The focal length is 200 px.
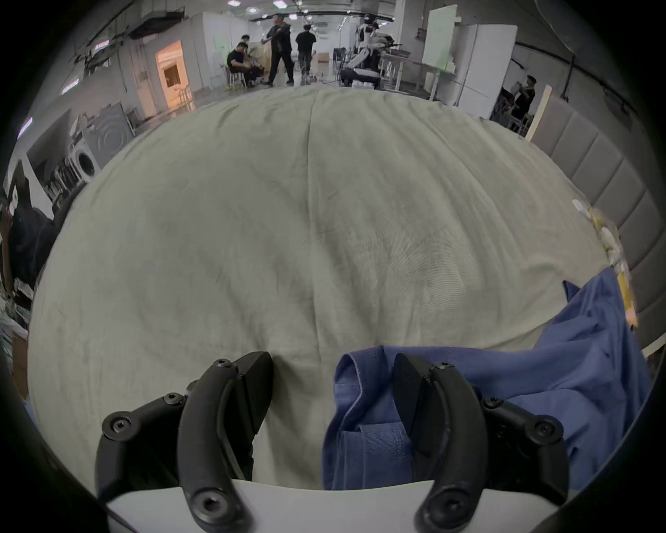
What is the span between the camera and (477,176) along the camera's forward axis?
16.5cm

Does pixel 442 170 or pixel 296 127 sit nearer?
pixel 442 170

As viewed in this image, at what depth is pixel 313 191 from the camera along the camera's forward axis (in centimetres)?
13.6

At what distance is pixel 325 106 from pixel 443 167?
0.719 ft

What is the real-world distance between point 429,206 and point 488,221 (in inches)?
2.33

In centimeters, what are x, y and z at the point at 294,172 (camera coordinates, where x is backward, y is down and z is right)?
(-14.7, -7.7, -3.2)

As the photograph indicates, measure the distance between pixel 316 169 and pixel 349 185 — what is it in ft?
0.109

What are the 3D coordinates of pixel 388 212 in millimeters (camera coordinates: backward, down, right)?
(-127, -37, 38)

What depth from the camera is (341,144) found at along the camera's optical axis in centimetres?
16.9

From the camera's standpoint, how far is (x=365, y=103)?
27.1 cm

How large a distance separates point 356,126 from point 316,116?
64 millimetres

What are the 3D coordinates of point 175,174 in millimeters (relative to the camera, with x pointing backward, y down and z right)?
(-170, -111, -189)

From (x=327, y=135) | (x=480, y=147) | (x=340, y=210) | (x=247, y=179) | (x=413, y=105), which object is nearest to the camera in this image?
(x=340, y=210)

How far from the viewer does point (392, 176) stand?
0.144 meters

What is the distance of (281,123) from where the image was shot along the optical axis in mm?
203

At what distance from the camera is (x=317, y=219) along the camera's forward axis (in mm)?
130

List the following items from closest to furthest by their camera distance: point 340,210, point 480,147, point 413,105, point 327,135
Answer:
point 340,210
point 327,135
point 480,147
point 413,105

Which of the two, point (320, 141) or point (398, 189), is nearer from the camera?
point (398, 189)

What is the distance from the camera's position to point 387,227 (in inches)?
4.93

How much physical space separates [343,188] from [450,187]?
0.319ft

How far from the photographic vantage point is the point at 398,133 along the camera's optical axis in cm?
19.7

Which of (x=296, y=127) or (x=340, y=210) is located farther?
(x=296, y=127)

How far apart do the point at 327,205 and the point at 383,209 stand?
0.038m
